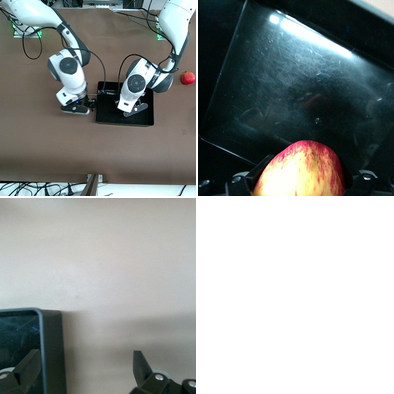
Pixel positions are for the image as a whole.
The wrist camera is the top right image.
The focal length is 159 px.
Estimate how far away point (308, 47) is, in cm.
20.4
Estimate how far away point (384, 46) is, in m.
0.148
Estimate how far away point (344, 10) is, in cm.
12.0
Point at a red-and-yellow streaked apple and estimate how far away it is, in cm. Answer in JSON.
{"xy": [302, 173], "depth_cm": 9.5}
